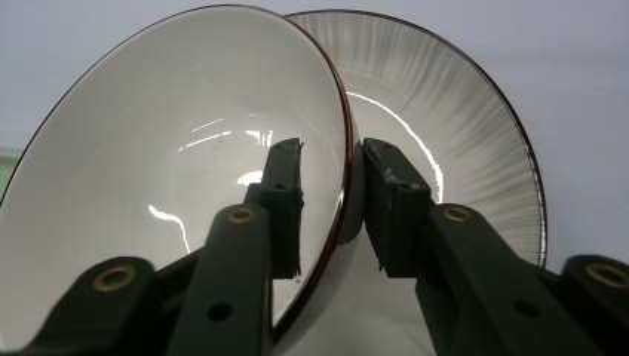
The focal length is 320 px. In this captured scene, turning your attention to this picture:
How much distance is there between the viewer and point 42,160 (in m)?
0.105

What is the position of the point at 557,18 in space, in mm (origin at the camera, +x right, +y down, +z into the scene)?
(112, -73, 147)

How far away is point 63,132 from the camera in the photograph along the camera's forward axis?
0.361 feet

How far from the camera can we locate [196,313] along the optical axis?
47mm

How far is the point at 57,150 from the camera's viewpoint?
0.357ft

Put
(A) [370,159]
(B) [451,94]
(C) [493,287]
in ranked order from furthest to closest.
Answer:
(B) [451,94] → (A) [370,159] → (C) [493,287]

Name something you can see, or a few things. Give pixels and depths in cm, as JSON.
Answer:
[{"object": "plate", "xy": [460, 134], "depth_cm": 12.3}]

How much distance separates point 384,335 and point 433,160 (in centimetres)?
6.8

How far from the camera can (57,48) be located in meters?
0.281

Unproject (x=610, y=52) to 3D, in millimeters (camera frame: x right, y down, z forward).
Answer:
(124, -52, 135)

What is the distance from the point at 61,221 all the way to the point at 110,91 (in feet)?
0.162

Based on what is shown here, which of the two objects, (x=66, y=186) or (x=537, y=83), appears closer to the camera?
(x=66, y=186)

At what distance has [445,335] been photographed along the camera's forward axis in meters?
0.062

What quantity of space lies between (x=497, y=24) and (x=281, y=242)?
0.154 meters

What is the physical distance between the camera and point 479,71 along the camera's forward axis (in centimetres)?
11.3

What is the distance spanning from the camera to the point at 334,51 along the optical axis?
0.156 m

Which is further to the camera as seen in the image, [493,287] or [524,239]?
[524,239]

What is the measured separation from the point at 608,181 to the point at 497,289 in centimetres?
10.5
